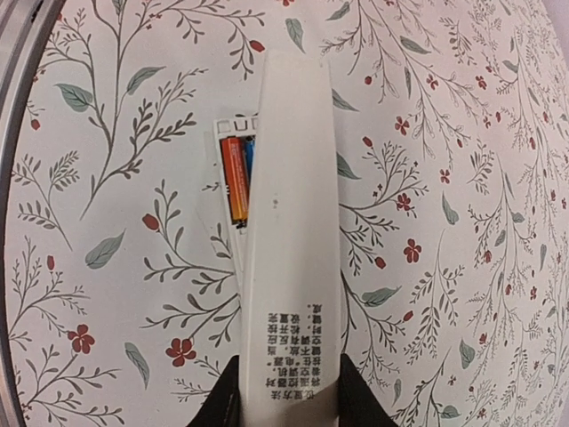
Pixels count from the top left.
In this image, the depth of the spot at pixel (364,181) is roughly 19.8 cm.
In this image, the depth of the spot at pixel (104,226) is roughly 15.2 cm.
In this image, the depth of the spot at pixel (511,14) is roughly 29.5 cm.
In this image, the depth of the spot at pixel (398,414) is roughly 19.5 cm.
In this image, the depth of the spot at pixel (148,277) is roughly 15.7 cm.
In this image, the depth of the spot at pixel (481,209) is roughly 22.9 cm.
